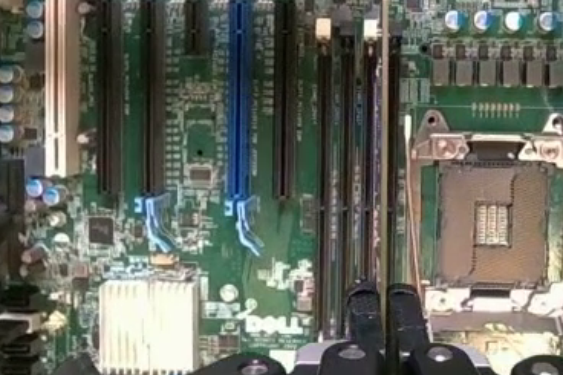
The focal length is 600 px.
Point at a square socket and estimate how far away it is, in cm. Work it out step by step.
Pixel: (493, 215)
Endpoints: (494, 164), (494, 283)
Size in the image = 283 − 164 = 119 px
Real size ≈ 5.5 cm
Distance = focal length × real size ÷ size in the image = 600 × 5.5 ÷ 119 = 27.7 cm
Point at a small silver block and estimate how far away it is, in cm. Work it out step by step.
Pixel: (147, 325)
Endpoints: (98, 327), (198, 327)
Size in the image = 198 − 98 = 100 px
Real size ≈ 4.5 cm
Distance = focal length × real size ÷ size in the image = 600 × 4.5 ÷ 100 = 27.0 cm
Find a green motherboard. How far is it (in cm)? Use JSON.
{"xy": [210, 215], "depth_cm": 28.2}
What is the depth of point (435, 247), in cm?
27.6
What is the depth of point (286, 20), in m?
0.271
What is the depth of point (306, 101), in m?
0.277
